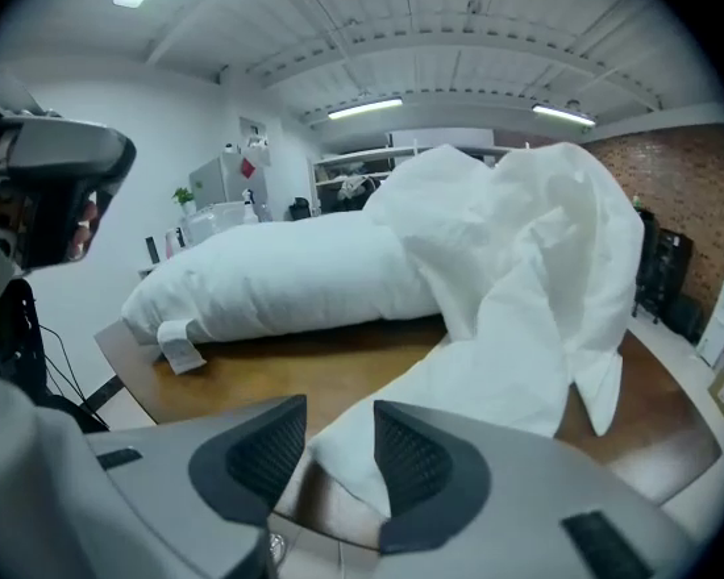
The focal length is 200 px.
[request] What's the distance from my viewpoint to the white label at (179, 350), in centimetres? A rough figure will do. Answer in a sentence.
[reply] In camera coordinates, the white label at (179, 350) has a depth of 16 cm.
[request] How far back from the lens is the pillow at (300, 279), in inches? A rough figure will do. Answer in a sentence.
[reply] The distance from the camera to the pillow at (300, 279) is 8 in.
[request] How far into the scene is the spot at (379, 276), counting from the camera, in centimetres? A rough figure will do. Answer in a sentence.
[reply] The spot at (379, 276) lies at roughly 20 cm from the camera.
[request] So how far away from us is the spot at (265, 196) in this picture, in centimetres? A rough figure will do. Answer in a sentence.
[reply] From where the picture was taken, the spot at (265, 196) is about 171 cm away.
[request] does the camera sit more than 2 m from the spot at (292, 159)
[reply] Yes
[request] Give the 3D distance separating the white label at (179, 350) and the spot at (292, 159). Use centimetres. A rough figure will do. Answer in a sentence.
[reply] The straight-line distance between the white label at (179, 350) and the spot at (292, 159) is 366 cm.
